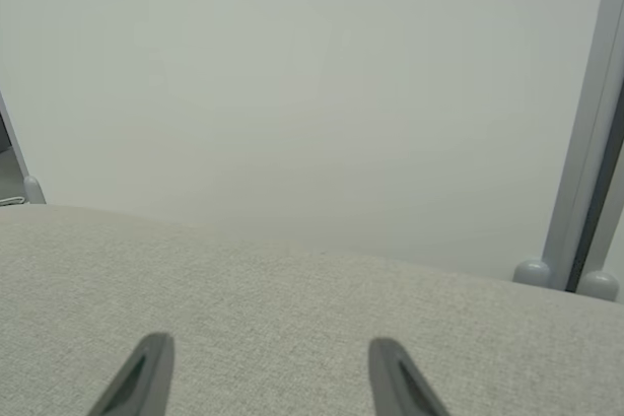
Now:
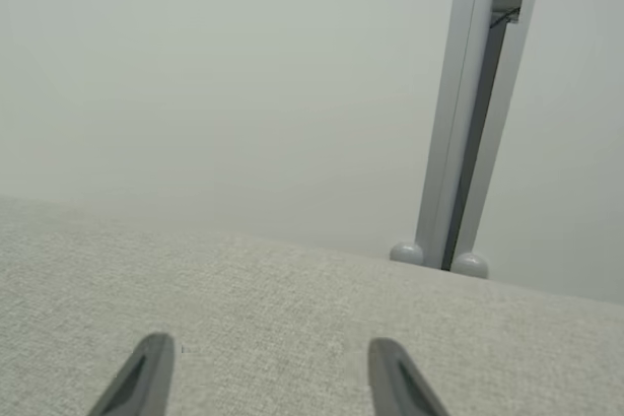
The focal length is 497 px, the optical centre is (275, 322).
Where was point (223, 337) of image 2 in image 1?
[434, 365]
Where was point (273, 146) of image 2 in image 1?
[401, 170]
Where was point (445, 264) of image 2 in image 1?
[572, 281]
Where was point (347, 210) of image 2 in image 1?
[472, 229]
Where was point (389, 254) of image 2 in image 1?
[513, 270]
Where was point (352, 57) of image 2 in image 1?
[487, 88]
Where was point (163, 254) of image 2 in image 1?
[348, 285]
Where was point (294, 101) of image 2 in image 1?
[426, 129]
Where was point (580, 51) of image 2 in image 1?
out of view
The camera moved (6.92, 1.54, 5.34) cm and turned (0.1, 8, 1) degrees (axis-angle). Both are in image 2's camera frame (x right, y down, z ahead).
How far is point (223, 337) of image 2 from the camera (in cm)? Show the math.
Match in image 1: (434, 365)
Lens distortion: small
Without the rotation = (434, 365) rotated by (-0.1, -8, -1) degrees = (361, 362)
Disparity in x = 361 - 223 = 138 px
Pixels from centre = 361 - 275 = 86 px
Depth = (focal length * move right - pixels from centre * move ahead) / disparity = (497 * 6.92 - 86 * 5.34) / 138 = (3439.24 - 459.24) / 138 = 2980 / 138 = 21.6 cm
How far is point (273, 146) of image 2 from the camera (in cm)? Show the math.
Match in image 1: (401, 170)
Lens distortion: small
Without the rotation = (401, 170) rotated by (-0.1, -8, -1) degrees = (327, 173)
Disparity in x = 327 - 273 = 54 px
Pixels from centre = 327 - 275 = 52 px
Depth = (focal length * move right - pixels from centre * move ahead) / disparity = (497 * 6.92 - 52 * 5.34) / 54 = (3439.24 - 277.68) / 54 = 3161.56 / 54 = 58.5 cm
